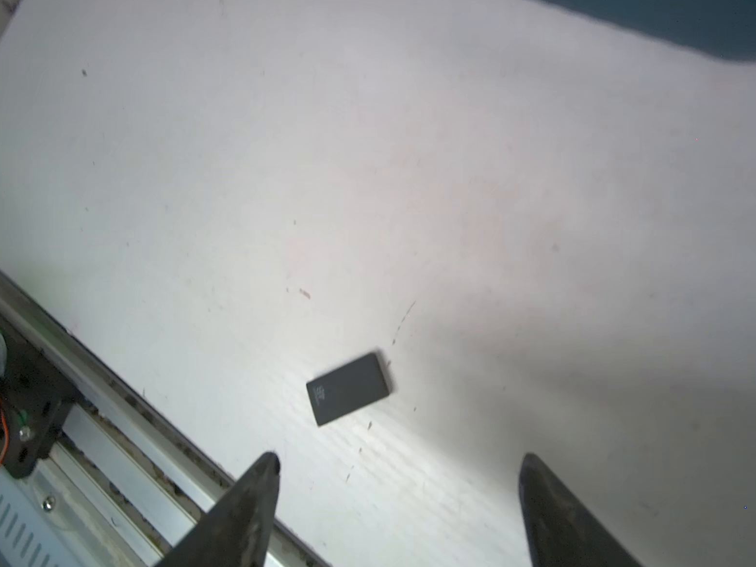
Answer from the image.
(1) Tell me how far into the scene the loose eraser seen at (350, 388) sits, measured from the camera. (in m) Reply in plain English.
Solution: The estimated depth of the loose eraser seen at (350, 388) from the camera is 0.188 m.
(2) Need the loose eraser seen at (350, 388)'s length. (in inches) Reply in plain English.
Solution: Taking its longest dimension, the loose eraser seen at (350, 388) measures about 1.8 in.
